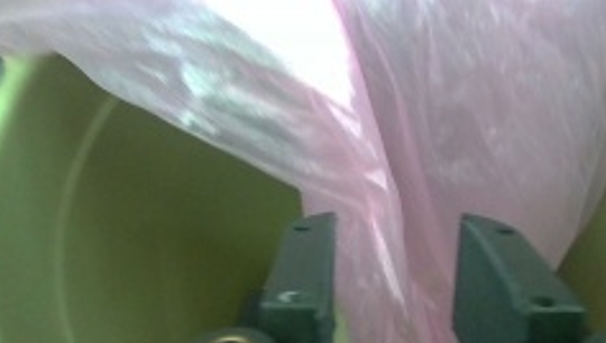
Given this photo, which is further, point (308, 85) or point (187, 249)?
point (187, 249)

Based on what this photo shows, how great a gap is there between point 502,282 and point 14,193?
0.416ft

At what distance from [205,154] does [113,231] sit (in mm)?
47

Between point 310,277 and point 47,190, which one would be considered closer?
point 310,277

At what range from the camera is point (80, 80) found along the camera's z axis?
0.580 feet

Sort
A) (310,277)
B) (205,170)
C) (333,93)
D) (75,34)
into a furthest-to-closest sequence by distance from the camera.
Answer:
1. (205,170)
2. (75,34)
3. (333,93)
4. (310,277)

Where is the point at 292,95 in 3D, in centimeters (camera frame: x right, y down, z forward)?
(-0.2, -1.7, 12.7)

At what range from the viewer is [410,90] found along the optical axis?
134mm

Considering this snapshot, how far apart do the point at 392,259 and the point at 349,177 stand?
21mm

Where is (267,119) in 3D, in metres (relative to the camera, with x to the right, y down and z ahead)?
(-0.008, -0.012, 0.133)

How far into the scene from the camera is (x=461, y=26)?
13.6 centimetres

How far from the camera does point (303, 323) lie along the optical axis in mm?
72

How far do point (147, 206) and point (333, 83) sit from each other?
103mm

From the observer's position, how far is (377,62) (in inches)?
5.07

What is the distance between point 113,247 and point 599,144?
0.16m

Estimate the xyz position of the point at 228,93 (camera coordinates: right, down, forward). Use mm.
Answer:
(-17, -18, 136)

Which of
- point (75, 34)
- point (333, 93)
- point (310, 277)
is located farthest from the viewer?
point (75, 34)

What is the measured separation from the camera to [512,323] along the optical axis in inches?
2.91

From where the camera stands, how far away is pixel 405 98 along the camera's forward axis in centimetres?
13.4

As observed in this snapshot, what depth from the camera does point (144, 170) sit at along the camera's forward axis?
19.9 centimetres

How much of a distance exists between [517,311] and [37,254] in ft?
0.42

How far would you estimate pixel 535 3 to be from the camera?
0.14 metres

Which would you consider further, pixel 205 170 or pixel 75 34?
pixel 205 170
